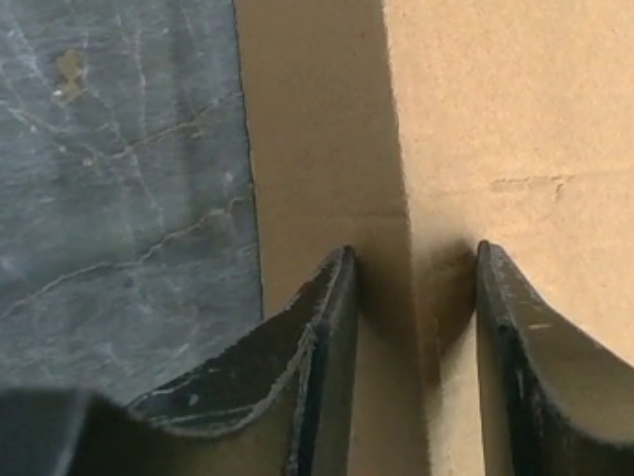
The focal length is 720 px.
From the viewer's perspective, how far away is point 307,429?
3.20 inches

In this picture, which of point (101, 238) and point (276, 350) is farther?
point (101, 238)

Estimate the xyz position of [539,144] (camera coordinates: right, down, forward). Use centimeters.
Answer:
(4.9, -2.1, 15.4)

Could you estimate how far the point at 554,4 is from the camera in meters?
0.16

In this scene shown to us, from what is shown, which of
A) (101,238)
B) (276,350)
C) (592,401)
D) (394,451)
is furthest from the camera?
(101,238)

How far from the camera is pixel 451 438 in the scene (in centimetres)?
13.9

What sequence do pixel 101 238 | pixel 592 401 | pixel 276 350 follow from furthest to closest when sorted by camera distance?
pixel 101 238
pixel 276 350
pixel 592 401

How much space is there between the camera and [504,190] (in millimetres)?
148

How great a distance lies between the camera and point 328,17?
0.478 feet

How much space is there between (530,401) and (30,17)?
0.13 meters

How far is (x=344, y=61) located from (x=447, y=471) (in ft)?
0.27

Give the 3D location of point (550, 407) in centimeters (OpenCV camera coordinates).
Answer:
(2.3, 1.7, 7.1)

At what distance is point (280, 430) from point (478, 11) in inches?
4.18

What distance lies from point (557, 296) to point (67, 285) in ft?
0.35

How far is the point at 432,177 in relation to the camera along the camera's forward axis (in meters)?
0.14

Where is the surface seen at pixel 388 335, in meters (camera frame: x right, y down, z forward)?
(0.014, 0.019, 0.140)

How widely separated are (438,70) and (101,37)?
77mm

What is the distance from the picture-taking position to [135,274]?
0.560ft

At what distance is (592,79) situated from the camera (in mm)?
164

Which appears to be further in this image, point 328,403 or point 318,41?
point 318,41

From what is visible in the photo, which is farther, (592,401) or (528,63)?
(528,63)

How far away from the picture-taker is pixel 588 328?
0.16m
